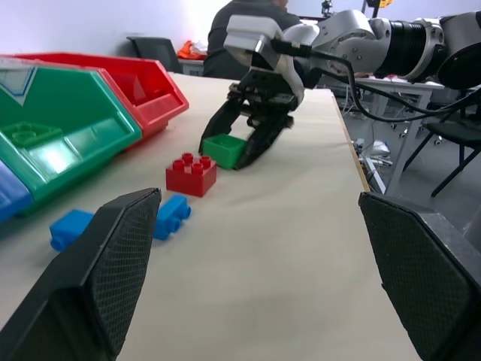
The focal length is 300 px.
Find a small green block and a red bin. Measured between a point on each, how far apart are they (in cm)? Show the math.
Small green block: at (224, 148), depth ≈ 28.5 cm
Red bin: at (154, 90), depth ≈ 38.8 cm
Offset in the image plane ≈ 13.1 cm
Depth offset = 38.8 - 28.5 = 10.3 cm
Total distance = sqrt(offset in the image plane^2 + depth offset^2) = sqrt(13.1^2 + 10.3^2) = 16.7 cm
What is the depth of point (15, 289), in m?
0.15
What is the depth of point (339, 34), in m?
0.30
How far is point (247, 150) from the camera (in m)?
0.29
